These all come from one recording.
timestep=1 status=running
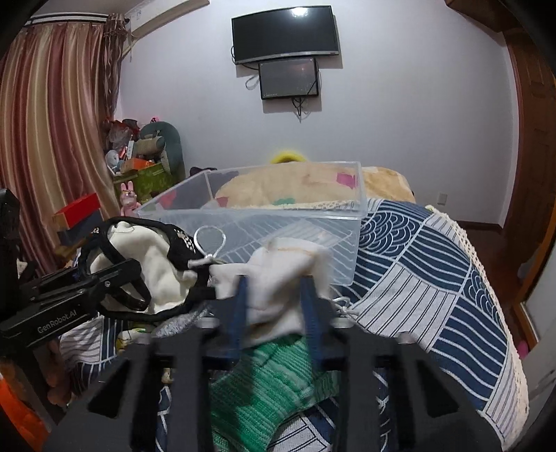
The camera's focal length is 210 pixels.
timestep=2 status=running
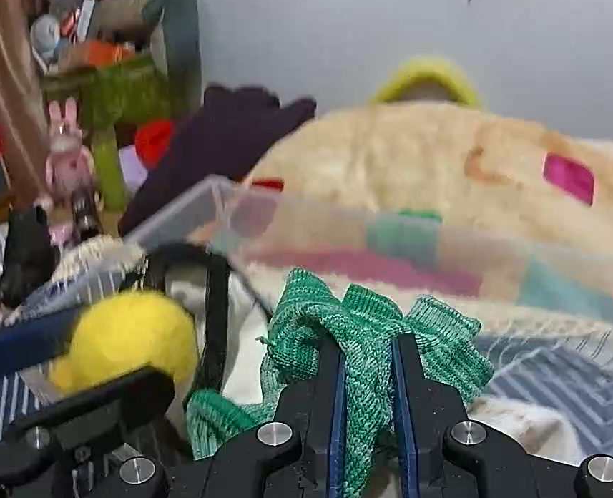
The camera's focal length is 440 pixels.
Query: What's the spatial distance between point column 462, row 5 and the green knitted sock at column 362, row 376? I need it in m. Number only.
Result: 1.398
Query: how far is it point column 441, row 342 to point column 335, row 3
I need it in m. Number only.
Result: 1.478
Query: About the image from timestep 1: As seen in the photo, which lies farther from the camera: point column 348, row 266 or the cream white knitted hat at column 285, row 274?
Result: point column 348, row 266
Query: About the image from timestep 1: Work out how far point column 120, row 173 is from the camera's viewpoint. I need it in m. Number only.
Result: 1.346
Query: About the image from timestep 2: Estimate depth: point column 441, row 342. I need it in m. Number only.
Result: 0.125
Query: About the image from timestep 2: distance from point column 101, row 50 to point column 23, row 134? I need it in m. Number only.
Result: 0.506
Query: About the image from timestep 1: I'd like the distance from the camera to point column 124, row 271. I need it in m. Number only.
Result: 0.140
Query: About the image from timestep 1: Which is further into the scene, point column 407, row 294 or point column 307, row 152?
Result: point column 307, row 152
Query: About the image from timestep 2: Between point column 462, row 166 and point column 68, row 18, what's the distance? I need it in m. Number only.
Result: 1.733
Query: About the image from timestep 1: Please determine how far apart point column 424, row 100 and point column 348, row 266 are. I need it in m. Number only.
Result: 1.660
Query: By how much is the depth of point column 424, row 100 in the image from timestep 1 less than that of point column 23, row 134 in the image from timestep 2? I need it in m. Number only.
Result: 0.432
